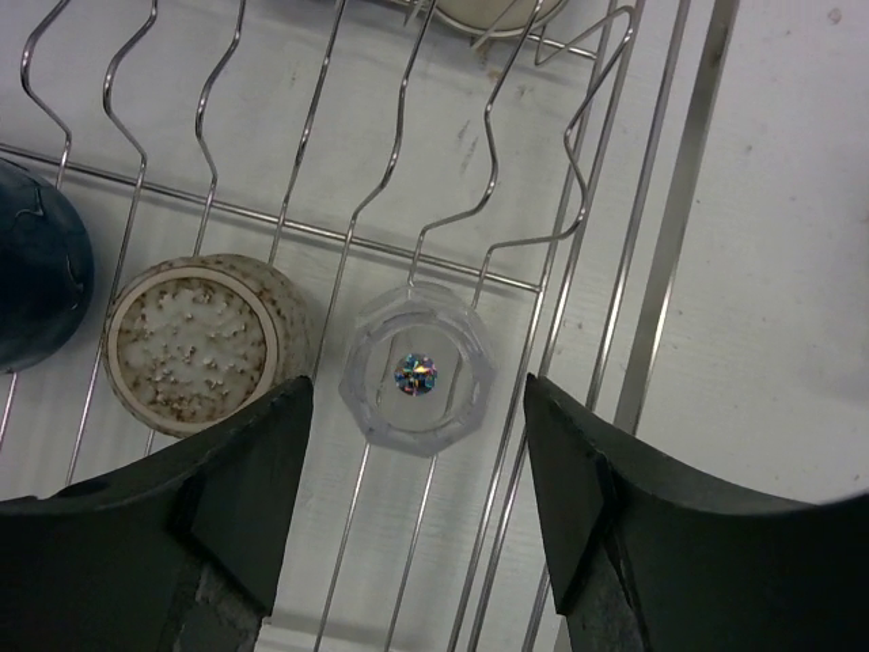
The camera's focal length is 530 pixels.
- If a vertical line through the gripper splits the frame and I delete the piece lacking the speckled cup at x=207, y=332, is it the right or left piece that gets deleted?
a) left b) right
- b)
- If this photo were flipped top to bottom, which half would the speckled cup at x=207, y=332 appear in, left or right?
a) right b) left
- b)
